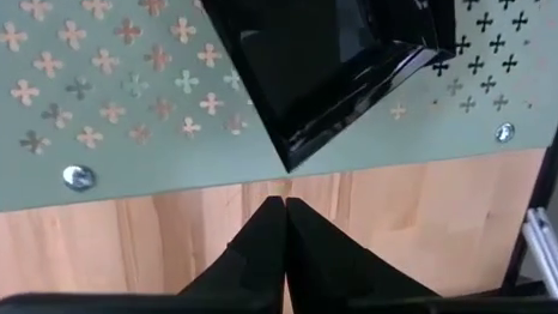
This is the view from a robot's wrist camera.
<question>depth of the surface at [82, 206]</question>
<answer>About 28.6 centimeters</answer>
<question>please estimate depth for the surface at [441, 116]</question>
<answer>About 16.7 centimeters</answer>
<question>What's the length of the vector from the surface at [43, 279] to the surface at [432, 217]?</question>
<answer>About 36.3 centimeters</answer>
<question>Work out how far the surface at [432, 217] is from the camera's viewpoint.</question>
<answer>About 40.6 centimeters</answer>
